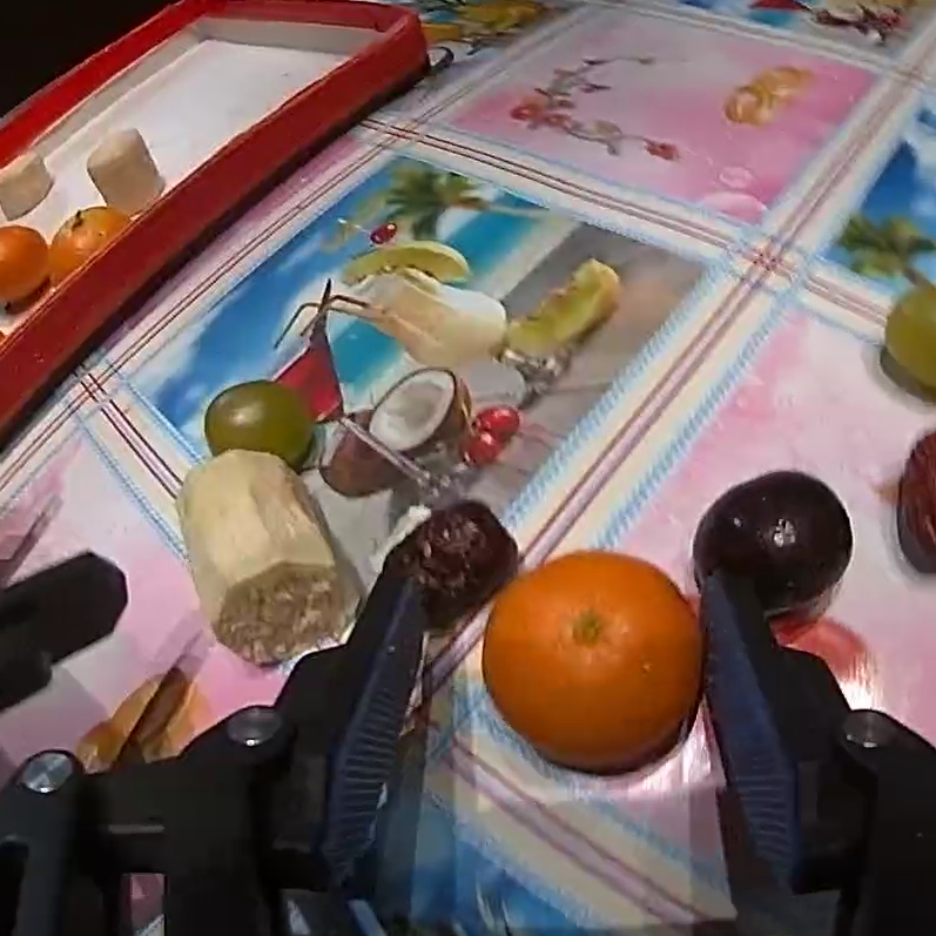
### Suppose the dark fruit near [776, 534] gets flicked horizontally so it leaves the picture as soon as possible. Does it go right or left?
right

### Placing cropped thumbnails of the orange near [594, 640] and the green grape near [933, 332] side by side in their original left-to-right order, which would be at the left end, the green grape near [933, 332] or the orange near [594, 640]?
the orange

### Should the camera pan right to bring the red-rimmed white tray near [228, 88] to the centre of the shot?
no

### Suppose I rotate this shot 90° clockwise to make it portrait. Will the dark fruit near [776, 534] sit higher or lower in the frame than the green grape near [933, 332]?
higher

